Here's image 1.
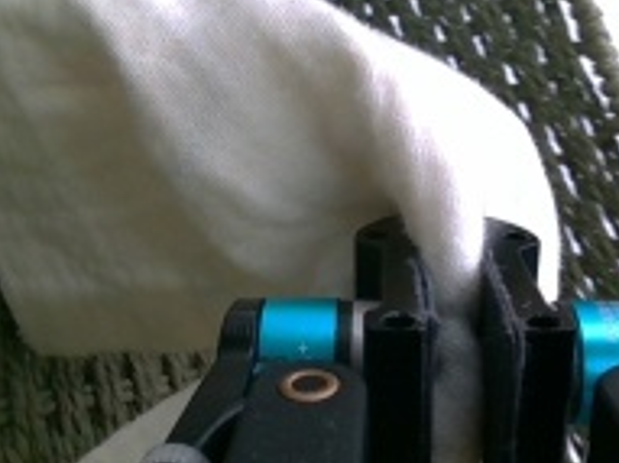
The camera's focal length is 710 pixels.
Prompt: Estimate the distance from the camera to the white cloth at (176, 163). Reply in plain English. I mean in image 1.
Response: Somewhere near 11.0 centimeters.

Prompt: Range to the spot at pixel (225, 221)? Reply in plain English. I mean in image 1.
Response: Estimated at 11.4 centimeters.

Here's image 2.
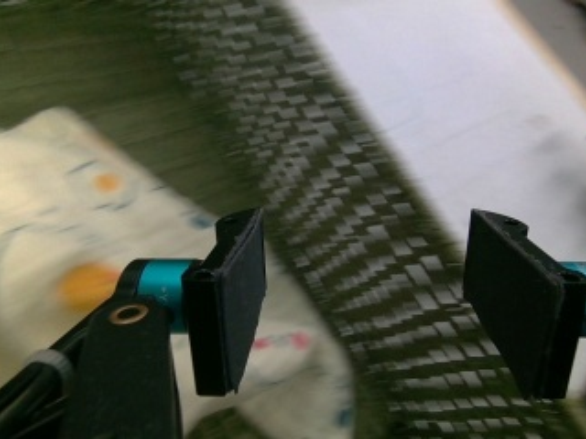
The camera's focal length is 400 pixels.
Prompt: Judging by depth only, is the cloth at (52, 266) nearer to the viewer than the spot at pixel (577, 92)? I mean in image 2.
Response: Yes.

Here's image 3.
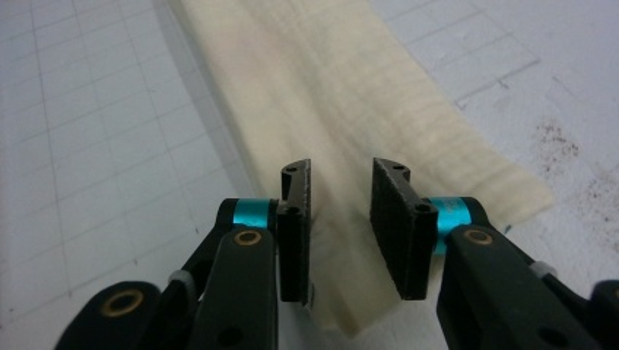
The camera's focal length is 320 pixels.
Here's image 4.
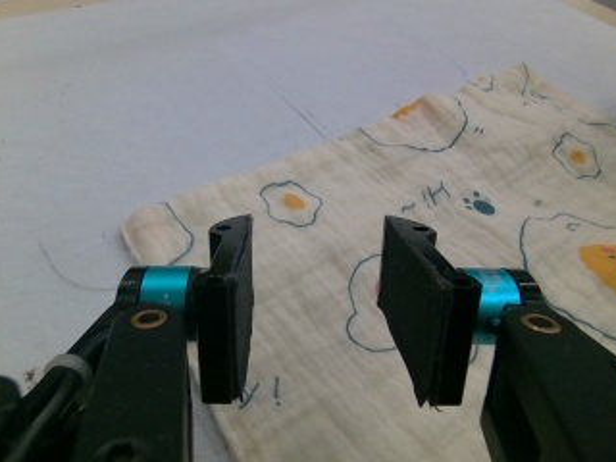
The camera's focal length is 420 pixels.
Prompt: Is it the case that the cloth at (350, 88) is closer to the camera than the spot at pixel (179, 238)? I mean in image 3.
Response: No.

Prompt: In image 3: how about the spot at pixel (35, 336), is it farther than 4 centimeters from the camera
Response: Yes.

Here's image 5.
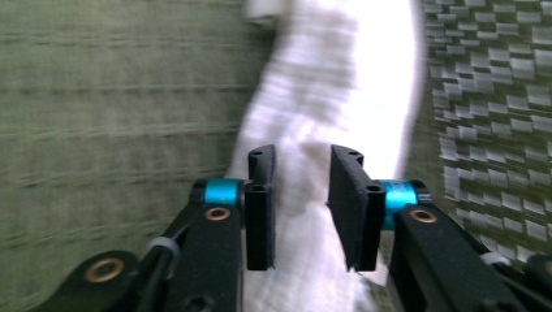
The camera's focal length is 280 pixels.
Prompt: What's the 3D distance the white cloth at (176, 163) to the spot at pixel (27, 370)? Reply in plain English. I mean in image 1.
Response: I'd say 9.3 centimeters.

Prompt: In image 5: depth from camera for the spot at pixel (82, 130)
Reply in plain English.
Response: 12.7 centimeters.

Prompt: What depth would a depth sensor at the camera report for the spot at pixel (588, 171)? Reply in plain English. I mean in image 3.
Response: It's roughly 11.8 centimeters from the lens.

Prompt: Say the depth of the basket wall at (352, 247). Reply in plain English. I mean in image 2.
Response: About 21.0 centimeters from the camera.

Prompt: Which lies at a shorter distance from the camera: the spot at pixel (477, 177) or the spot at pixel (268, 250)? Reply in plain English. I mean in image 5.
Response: The spot at pixel (268, 250), by the look of it.

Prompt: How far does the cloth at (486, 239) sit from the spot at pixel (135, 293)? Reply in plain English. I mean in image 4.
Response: Somewhere around 17.0 centimeters.

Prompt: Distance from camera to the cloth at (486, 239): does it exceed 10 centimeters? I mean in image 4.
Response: Yes.

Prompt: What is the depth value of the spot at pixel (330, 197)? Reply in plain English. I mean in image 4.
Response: Maybe 20.1 centimeters.

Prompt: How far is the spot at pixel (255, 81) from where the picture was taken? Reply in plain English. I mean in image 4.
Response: It's roughly 25.2 centimeters from the lens.

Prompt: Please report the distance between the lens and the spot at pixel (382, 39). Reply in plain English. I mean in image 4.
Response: Approximately 31.2 centimeters.

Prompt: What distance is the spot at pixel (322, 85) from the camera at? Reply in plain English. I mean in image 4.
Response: Approximately 26.1 centimeters.

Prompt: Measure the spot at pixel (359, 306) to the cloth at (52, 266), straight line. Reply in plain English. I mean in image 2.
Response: Around 15.2 centimeters.

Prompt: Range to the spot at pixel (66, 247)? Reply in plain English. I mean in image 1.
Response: I'd say 14.3 centimeters.

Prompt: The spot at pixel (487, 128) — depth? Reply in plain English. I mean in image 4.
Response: That's 26.0 centimeters.

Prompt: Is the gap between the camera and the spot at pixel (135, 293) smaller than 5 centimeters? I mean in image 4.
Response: No.

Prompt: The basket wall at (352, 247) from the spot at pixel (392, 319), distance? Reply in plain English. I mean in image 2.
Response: The distance is about 4.4 centimeters.

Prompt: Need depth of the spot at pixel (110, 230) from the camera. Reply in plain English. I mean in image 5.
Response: The spot at pixel (110, 230) sits about 12.7 centimeters away.

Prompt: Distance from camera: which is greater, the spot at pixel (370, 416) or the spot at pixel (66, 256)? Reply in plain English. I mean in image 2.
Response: My answer is the spot at pixel (370, 416).

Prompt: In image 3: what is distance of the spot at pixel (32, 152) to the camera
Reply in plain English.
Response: Depth: 14.0 centimeters.

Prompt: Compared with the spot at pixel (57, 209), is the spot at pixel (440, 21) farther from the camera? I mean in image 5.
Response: Yes.

